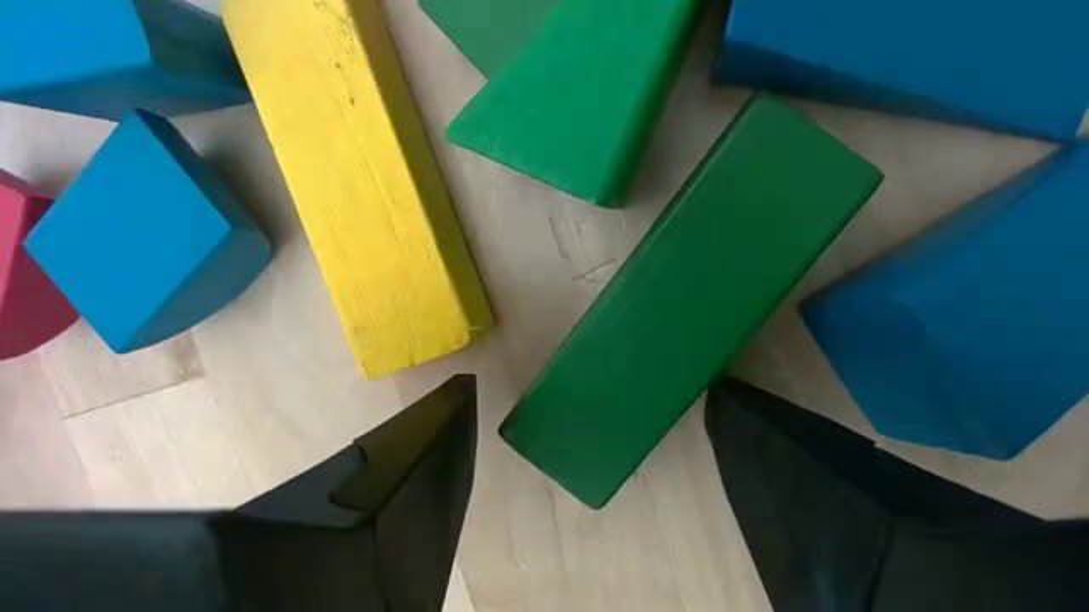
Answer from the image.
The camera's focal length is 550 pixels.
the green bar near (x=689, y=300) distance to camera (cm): 8.7
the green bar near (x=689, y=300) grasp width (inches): 0.9
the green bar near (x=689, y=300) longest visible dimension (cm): 7.0
